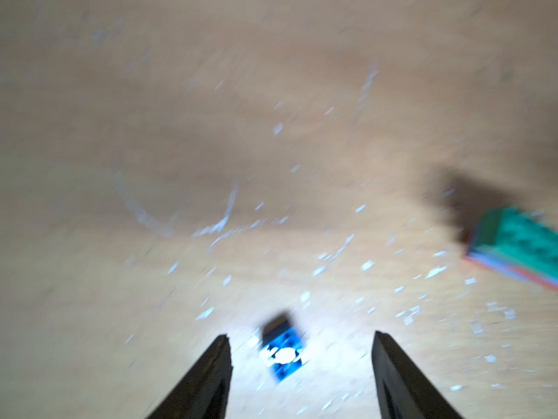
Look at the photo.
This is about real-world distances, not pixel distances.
<question>Please give distance of point (523,155) from point (96,263).</question>
<answer>Point (96,263) lies at a distance from point (523,155) of about 44.6 centimetres.</answer>
<question>Please report the distance between the lens and point (96,263).</question>
<answer>Seen from the camera, point (96,263) lies at a depth of 20.5 centimetres.</answer>
<question>From where this photo was taken, how far away is point (342,34)?</question>
<answer>Measured from the camera, point (342,34) is 23.4 centimetres away.</answer>
<question>What is the true 3D distance from point (278,35) to point (509,42)?</question>
<answer>The direct distance between point (278,35) and point (509,42) works out to 27.1 centimetres.</answer>
<question>point (390,250) further than 50 centimetres from cam
Write 1 for yes and 0 for no.</question>
<answer>0</answer>
<question>What's the distance between point (459,31) and point (342,34)?</question>
<answer>The 3D distance between point (459,31) and point (342,34) comes to 13.9 centimetres.</answer>
<question>the depth at point (509,42)?</question>
<answer>The distance from the camera to point (509,42) is 25.4 centimetres.</answer>
